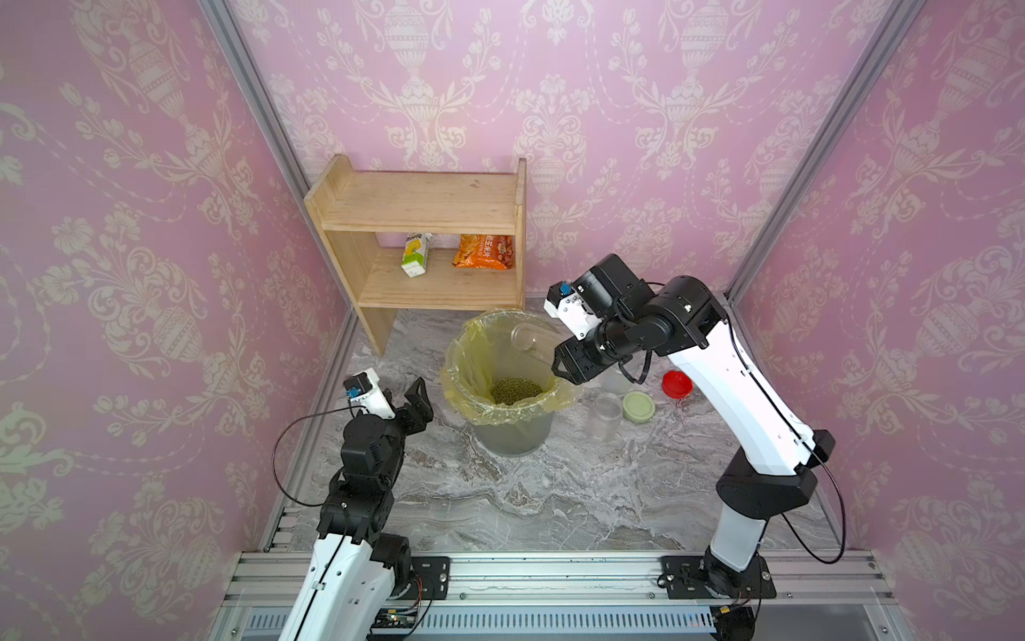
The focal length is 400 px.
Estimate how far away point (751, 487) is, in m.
0.463
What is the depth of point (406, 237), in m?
1.005
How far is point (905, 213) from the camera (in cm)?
71.4
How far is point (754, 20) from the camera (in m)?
0.724
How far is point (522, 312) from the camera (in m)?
0.824
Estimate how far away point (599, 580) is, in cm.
76.7
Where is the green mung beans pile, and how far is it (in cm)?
(508, 391), 97.5 cm
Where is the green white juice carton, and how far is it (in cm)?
(415, 260), 94.3 cm
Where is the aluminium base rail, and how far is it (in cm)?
(512, 597), 74.4 cm
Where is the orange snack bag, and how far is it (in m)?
(474, 251), 0.970 m
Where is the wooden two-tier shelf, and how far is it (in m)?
(346, 203), 0.803 m
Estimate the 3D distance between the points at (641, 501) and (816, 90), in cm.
92.5
